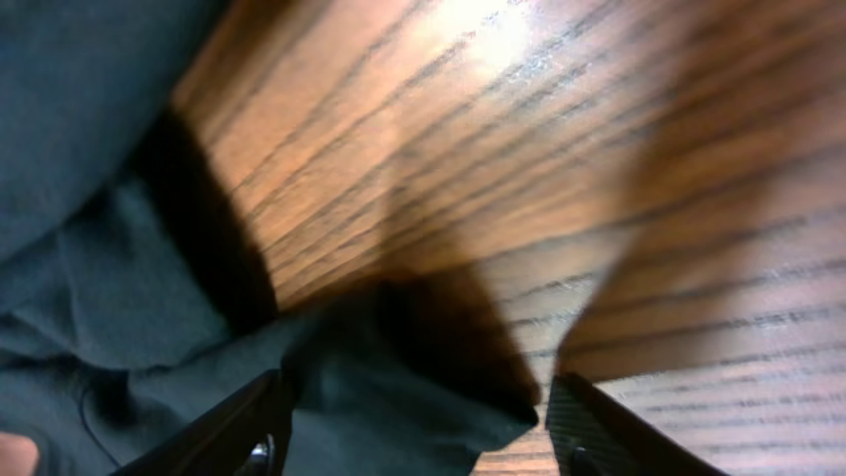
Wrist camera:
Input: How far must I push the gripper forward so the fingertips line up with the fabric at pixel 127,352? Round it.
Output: Estimated 3 cm.
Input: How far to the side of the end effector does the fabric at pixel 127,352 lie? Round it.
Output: Best guess: 9 cm to the left.
